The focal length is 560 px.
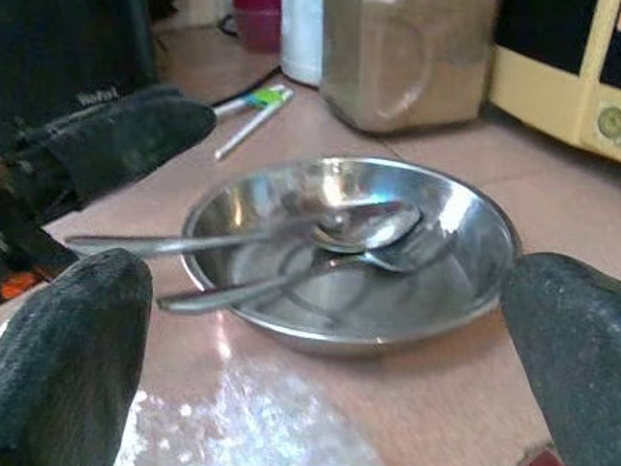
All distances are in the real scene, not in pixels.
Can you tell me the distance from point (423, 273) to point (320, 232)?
62 millimetres

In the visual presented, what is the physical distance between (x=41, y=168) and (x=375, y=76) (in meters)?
0.278

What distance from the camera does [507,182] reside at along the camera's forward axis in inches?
15.05

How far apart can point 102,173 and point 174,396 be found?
0.311 feet

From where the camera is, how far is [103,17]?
0.373 meters

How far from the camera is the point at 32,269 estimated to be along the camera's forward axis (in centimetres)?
18.7

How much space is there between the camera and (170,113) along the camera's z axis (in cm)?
21.8

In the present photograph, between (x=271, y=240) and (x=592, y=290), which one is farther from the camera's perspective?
(x=271, y=240)

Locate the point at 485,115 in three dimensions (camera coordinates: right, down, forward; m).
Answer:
(0.151, -0.102, 0.479)

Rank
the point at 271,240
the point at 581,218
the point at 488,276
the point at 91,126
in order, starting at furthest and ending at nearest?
the point at 581,218, the point at 271,240, the point at 488,276, the point at 91,126

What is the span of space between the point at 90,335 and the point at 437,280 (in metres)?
0.232

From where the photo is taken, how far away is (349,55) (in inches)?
16.97

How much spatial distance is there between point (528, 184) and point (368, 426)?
23.4cm

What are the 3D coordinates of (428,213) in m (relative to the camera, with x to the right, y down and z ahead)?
(0.066, -0.011, 0.311)

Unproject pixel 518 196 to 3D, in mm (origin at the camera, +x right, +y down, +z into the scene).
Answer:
(137, -24, 366)

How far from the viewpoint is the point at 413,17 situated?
1.282ft

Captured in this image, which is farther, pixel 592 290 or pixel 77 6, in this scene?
pixel 77 6

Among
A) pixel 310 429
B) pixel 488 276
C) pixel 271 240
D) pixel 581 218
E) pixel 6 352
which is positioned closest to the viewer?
pixel 6 352

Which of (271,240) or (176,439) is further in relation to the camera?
(271,240)

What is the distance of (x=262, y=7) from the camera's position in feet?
2.081

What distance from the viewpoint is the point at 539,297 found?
0.285ft

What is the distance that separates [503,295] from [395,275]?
0.192 meters

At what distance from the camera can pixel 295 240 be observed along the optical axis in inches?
12.20
